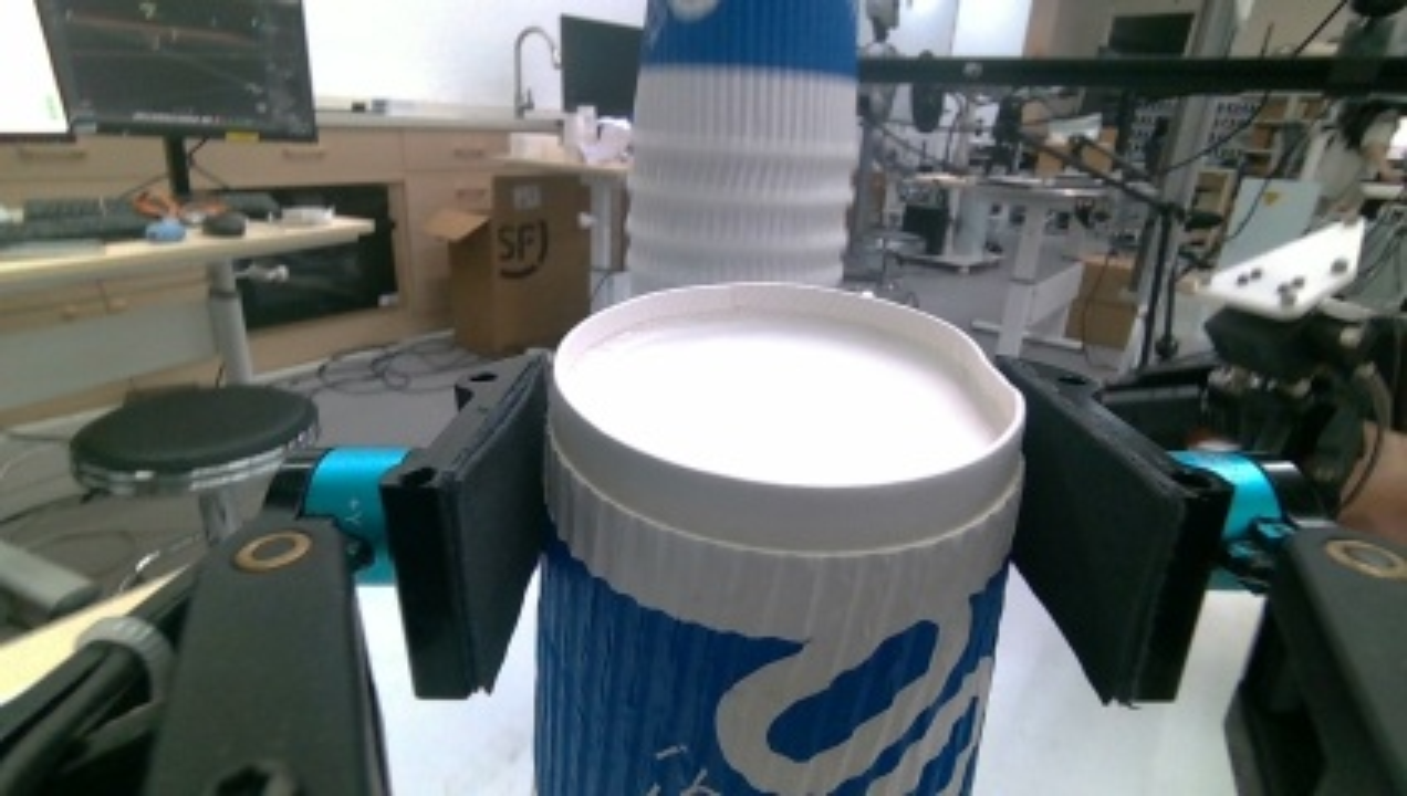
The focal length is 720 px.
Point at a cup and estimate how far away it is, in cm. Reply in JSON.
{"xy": [781, 548], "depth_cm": 7.0}
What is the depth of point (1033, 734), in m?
0.335
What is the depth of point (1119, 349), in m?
3.182
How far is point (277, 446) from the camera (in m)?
1.062
